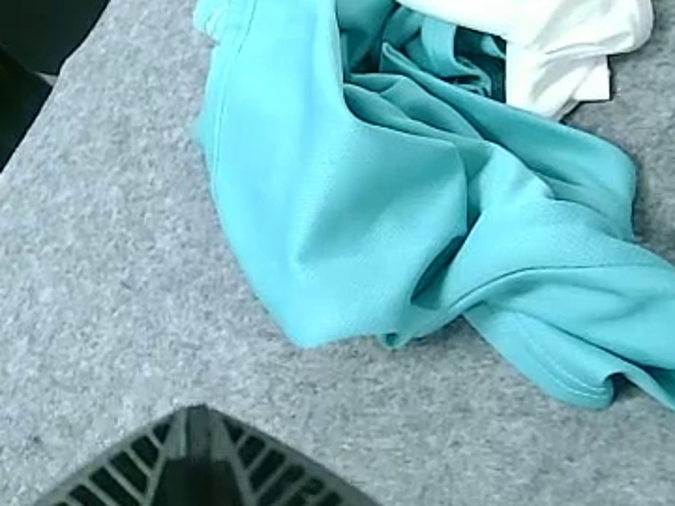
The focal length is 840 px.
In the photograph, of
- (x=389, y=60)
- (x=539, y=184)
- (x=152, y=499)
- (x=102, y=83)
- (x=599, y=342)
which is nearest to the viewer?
(x=152, y=499)

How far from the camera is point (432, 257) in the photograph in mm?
246

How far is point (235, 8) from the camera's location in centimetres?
33.7

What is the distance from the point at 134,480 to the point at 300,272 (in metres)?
0.13

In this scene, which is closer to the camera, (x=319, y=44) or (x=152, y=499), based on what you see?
(x=152, y=499)

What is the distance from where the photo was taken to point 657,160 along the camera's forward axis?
28.1 centimetres

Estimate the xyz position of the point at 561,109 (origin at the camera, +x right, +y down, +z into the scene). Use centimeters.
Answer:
(7.2, -4.6, 28.4)

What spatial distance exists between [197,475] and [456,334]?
17.7 centimetres

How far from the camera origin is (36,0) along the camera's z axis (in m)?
0.83

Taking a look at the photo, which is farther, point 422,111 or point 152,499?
point 422,111

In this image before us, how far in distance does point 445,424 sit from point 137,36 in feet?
1.00

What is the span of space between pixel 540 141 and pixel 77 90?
299 mm

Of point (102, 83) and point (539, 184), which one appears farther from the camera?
point (102, 83)

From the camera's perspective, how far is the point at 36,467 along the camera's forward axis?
1.144 feet

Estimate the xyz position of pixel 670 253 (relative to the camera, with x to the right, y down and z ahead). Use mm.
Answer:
(98, 1, 263)

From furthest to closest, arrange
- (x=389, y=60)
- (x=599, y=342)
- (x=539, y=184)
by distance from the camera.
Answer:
(x=389, y=60) > (x=539, y=184) > (x=599, y=342)

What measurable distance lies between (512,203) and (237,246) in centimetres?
9.0

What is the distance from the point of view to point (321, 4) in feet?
0.97

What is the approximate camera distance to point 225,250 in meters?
0.36

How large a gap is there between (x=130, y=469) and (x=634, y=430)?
17.1 cm

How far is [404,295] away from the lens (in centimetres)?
24.1

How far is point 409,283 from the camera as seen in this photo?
9.53 inches

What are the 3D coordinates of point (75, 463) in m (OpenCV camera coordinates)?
(-0.107, 0.087, 0.337)
